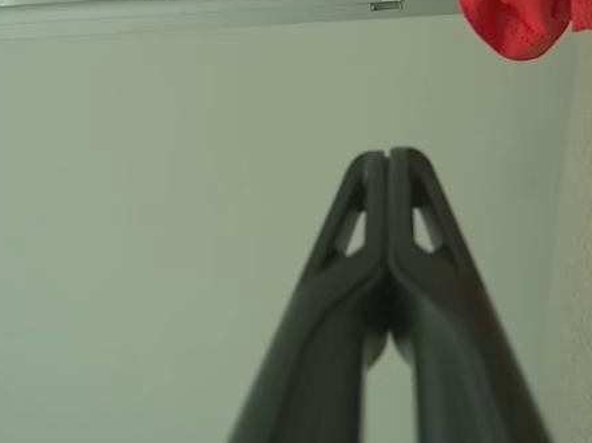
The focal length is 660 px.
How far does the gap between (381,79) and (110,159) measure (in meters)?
0.296

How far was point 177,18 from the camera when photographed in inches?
23.69

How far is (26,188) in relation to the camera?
2.419 ft

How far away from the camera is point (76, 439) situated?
95.0 cm

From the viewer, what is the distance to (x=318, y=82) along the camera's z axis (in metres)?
0.637

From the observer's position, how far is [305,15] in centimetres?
59.0

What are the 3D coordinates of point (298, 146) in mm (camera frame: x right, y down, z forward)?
(3, -79, 678)

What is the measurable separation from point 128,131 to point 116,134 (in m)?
0.013

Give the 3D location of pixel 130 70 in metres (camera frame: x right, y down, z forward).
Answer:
(-0.162, -0.150, 0.648)

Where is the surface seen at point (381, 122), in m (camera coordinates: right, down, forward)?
(0.086, -0.101, 0.655)

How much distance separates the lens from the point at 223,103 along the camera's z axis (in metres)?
0.659

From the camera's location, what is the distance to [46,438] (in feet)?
3.138

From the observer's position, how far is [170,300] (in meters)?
0.805

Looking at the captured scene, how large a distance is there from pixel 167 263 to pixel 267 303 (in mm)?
125

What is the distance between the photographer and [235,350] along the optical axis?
840mm

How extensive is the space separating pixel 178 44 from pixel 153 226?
0.215 metres
